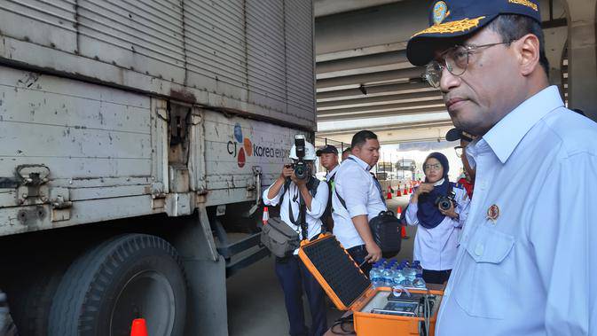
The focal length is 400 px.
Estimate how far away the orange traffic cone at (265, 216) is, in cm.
433.6
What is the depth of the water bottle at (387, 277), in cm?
226.6
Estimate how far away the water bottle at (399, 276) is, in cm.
224.4
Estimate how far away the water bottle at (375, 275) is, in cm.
230.1
